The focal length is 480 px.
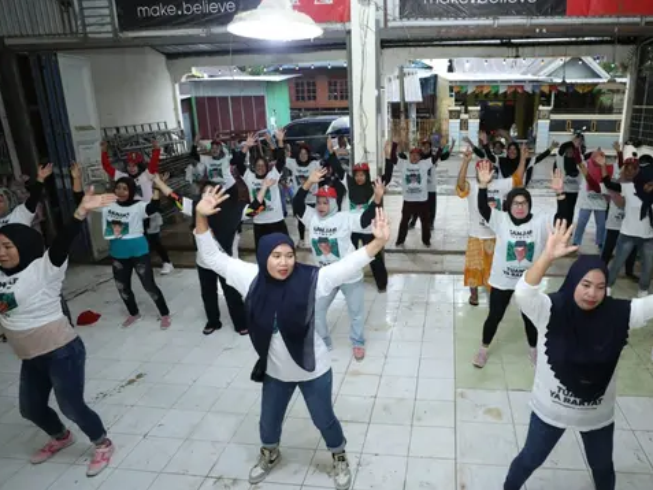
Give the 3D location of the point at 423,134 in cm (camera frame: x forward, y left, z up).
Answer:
(1624, -331, 373)

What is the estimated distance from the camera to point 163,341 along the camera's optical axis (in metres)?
4.99

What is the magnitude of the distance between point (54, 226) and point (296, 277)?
6.05 m

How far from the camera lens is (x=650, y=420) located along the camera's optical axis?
3.30m

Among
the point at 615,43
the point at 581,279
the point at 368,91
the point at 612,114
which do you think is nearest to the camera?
the point at 581,279

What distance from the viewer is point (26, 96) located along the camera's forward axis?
22.6 feet

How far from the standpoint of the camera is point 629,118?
8423mm

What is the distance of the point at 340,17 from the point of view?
6.10 meters

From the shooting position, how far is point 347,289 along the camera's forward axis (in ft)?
13.6

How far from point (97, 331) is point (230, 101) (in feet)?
43.4

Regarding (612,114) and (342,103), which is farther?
(342,103)

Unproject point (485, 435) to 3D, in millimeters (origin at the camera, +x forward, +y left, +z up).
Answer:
(3256, -1091, -1309)

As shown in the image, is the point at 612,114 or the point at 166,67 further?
the point at 612,114

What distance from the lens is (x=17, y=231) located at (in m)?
2.85

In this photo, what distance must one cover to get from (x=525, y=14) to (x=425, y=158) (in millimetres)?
2209

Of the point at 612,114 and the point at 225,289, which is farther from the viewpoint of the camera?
the point at 612,114

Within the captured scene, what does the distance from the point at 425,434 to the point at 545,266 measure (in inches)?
67.8

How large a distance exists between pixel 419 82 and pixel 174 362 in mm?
14361

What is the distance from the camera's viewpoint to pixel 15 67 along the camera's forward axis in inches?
262

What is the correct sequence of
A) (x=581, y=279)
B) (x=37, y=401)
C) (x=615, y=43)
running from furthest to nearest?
(x=615, y=43) → (x=37, y=401) → (x=581, y=279)

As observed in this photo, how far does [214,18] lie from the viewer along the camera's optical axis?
625 cm

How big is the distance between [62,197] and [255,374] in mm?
5769

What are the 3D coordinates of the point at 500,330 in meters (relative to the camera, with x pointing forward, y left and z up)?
(4.75, -1.74, -0.86)
